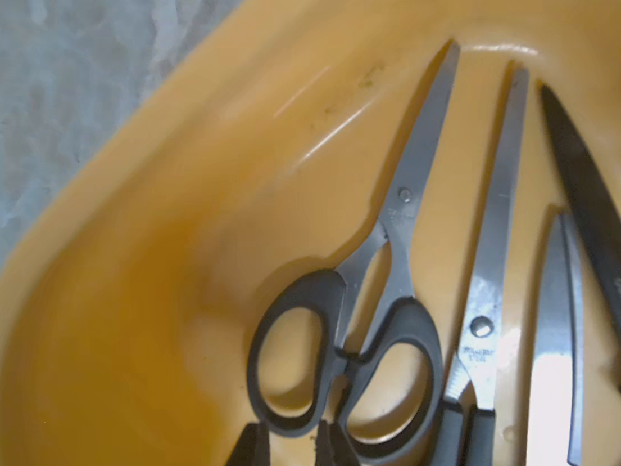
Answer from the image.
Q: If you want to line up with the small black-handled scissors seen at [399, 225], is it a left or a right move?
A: In the photo, the small black-handled scissors seen at [399, 225] is found to the right of the gripper.
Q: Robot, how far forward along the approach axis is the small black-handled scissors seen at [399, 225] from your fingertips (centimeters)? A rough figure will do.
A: The forward distance from the fingertips along the gripper's axis to the small black-handled scissors seen at [399, 225] is 3 centimeters.
